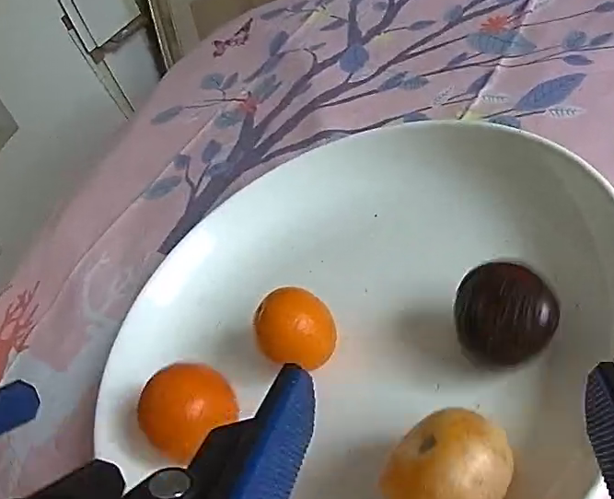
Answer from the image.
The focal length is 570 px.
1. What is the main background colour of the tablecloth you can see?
The tablecloth is mainly pink.
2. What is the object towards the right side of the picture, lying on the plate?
It is a round, dark brown, shiny item that looks like a fruit or a chestnut.
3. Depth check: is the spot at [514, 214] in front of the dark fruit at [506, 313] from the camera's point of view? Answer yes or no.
no
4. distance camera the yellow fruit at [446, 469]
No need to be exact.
approximately 16 cm
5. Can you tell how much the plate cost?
No, I can't tell its price.
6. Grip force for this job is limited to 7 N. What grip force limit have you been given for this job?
7 N.
